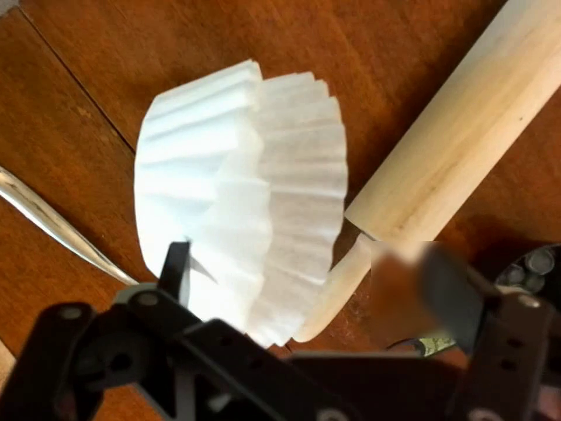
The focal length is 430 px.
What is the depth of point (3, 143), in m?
0.283
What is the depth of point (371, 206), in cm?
28.1
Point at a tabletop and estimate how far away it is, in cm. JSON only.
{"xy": [38, 100], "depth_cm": 27.8}
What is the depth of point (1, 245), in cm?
29.8
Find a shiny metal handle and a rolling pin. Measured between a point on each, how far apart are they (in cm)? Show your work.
Shiny metal handle: pixel (49, 224), depth ≈ 29.5 cm
Rolling pin: pixel (466, 134), depth ≈ 26.3 cm
Offset across the image ≈ 27.4 cm
Depth offset = 29.5 - 26.3 = 3.2 cm
Total distance = √(offset across the image² + depth offset²) = √(27.4² + 3.2²) = 27.6 cm
